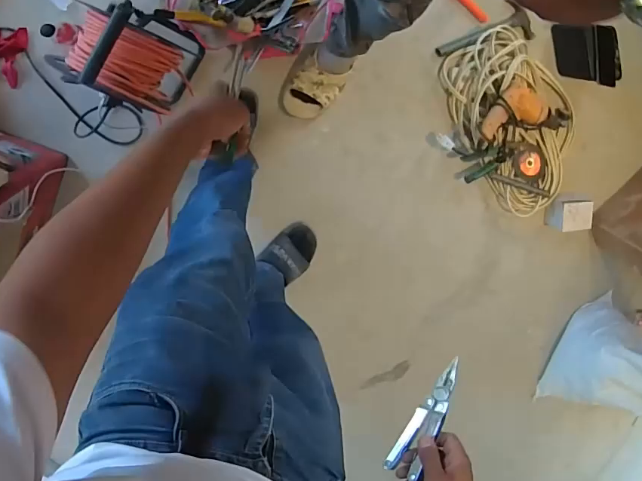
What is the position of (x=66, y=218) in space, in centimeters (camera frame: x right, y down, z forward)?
(-16.8, -1.8, 27.7)

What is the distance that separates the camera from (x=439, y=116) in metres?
1.170

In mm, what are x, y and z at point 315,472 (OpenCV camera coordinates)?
(2, 275, 509)

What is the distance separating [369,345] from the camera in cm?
143.1

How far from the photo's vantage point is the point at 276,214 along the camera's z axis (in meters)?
1.202

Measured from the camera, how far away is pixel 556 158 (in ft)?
4.088

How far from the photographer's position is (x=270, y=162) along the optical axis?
3.723 ft

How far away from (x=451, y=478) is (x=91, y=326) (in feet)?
1.262

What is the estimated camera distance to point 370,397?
149.9cm

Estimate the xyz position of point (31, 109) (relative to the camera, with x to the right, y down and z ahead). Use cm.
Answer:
(-70.4, -35.7, 97.6)

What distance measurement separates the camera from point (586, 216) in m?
1.265

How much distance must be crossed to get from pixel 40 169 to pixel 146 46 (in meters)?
0.380

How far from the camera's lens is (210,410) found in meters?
0.449

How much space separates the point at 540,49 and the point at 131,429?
1346 millimetres

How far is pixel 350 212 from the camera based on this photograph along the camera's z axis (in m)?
1.242
